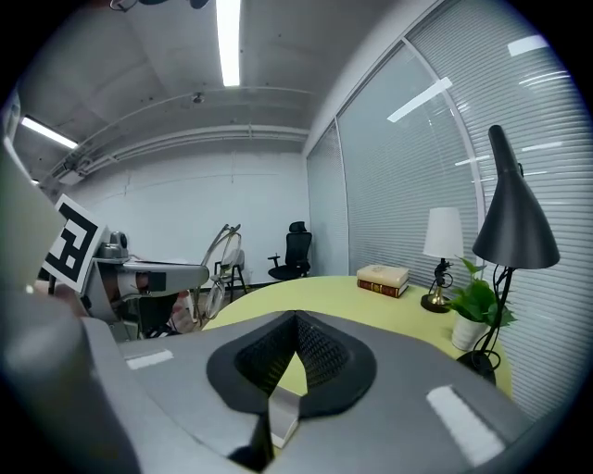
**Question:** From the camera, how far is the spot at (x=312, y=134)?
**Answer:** 196.8 cm

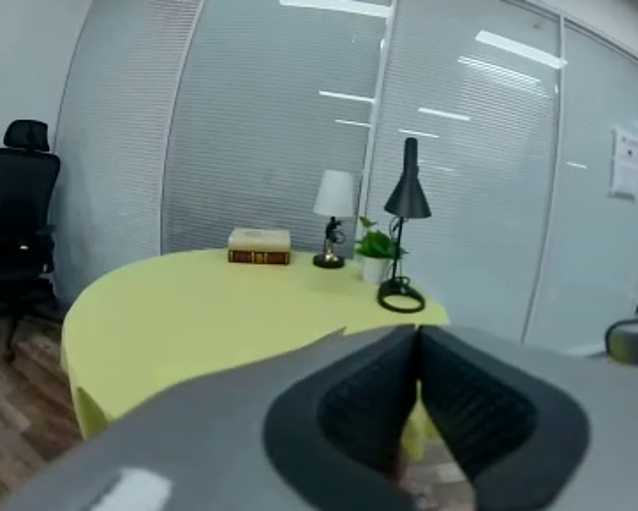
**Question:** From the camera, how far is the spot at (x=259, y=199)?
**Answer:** 136.8 cm

